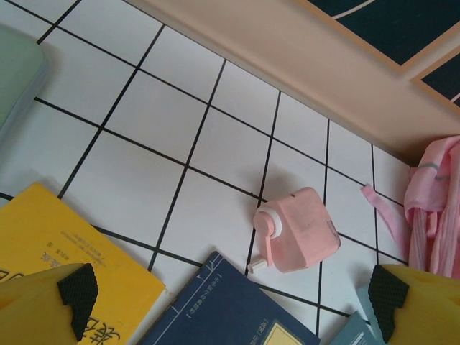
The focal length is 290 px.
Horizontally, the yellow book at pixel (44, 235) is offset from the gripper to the left.
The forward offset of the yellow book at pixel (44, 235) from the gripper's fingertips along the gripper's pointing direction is 111 millimetres.
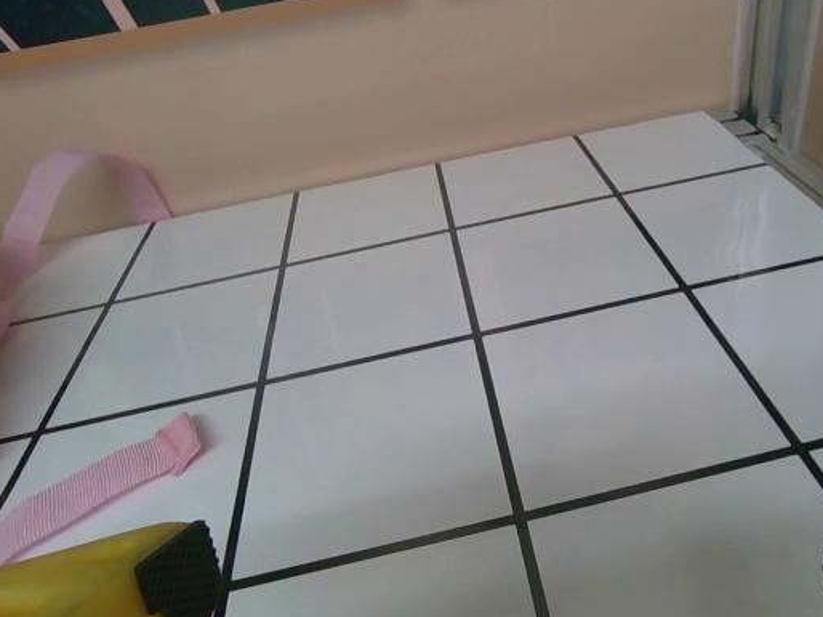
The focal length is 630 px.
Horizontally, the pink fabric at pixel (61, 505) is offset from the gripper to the left.
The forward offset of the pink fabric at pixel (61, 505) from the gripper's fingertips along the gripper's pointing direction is 115 millimetres.
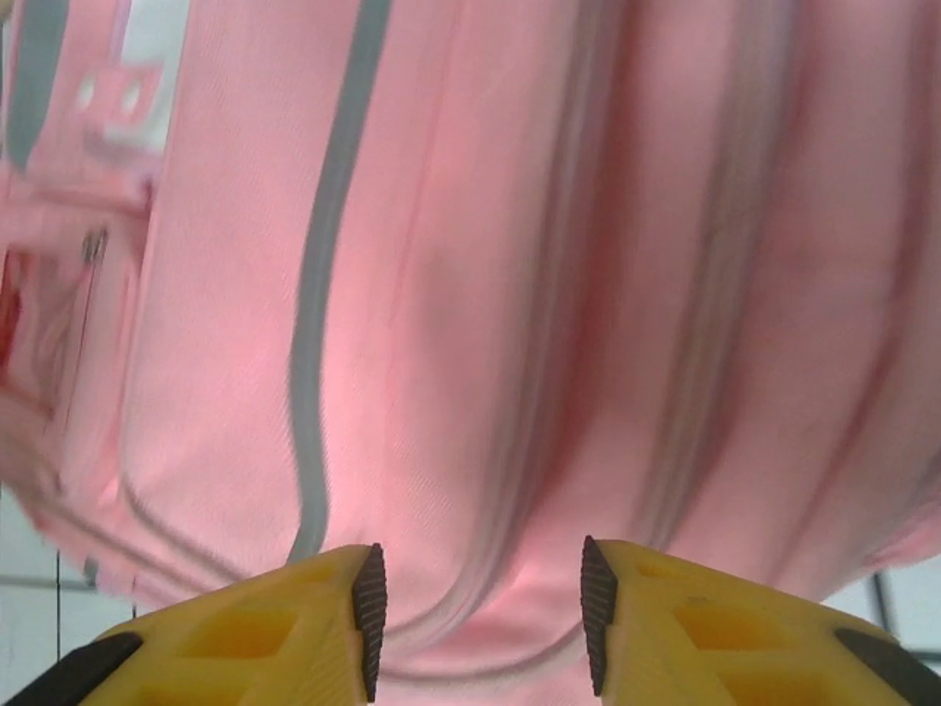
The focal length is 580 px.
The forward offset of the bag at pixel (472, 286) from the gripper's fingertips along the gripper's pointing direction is 42 millimetres.
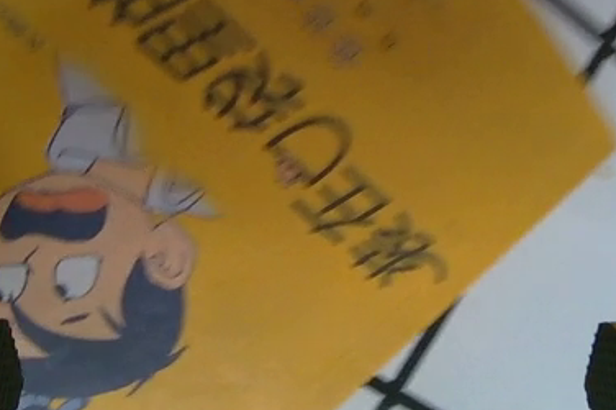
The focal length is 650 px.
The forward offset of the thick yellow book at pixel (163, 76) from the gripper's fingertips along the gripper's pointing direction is 46 millimetres.
